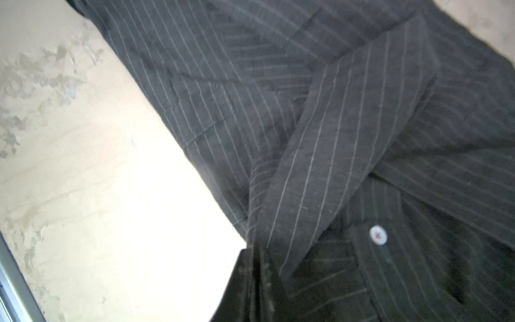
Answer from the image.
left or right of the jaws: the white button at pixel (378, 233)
The side of the gripper that the white button at pixel (378, 233) is on is the right.

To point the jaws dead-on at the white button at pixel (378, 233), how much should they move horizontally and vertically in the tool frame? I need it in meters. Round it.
Aligning the claw with the white button at pixel (378, 233) in the tool frame takes 0.12 m right and 0.05 m down.

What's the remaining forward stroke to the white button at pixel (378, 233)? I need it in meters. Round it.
Measured along the approach axis, the fingertips are short of the white button at pixel (378, 233) by 0.06 m.

